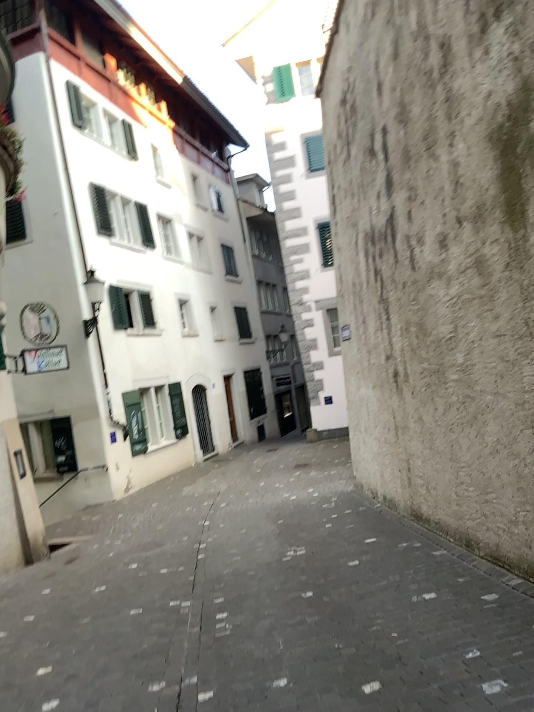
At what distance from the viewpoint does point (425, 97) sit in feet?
15.9

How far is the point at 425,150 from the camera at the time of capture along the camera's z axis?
495 cm

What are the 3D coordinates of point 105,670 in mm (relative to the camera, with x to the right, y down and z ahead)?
(-970, 1953, 3594)

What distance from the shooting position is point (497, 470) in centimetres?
429

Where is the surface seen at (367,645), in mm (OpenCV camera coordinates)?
(567, 1662, 3316)

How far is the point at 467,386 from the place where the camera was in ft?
14.5

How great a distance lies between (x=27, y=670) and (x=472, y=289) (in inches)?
152

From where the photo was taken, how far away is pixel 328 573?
4844 mm

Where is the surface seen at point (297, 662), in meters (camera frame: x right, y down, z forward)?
(0.18, 1.73, 3.28)

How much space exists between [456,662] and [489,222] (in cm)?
261

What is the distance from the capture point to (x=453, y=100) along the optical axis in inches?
169

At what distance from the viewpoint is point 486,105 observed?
376cm

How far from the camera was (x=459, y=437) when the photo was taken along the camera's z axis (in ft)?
15.2

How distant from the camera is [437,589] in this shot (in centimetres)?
400
